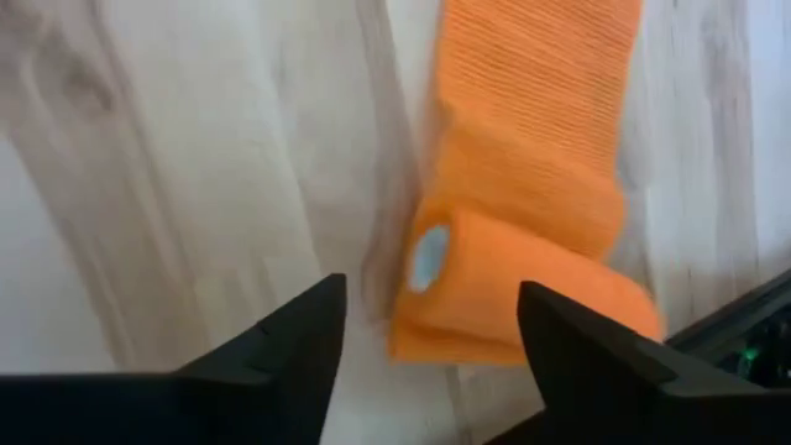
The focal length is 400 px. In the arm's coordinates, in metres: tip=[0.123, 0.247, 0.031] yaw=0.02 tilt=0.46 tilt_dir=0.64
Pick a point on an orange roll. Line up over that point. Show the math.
Orange roll: pixel (454, 325)
Going straight down, the gripper lands at: (388, 266)
Offset right in the image ≈ 0.013 m
Offset up in the image ≈ -0.015 m
Image right, in the arm's axes = (cos(yaw), sin(yaw)) = (cos(0.02), sin(0.02)) = (1.000, 0.020)
Image up, in the arm's axes = (-sin(yaw), cos(yaw)) = (-0.020, 1.000)
Move = offset right × image right + offset up × image up = 0.013 × (1.000, 0.020) + (-0.015) × (-0.020, 1.000) = (0.013, -0.015) m
New position = tip + move = (0.123, 0.247) + (0.013, -0.015) = (0.136, 0.232) m
Distance to move = √(0.013² + (-0.015)²) = 0.01985 m
Lined up before the move (within 0.02 m)? 0.01985 < 0.02, so yes
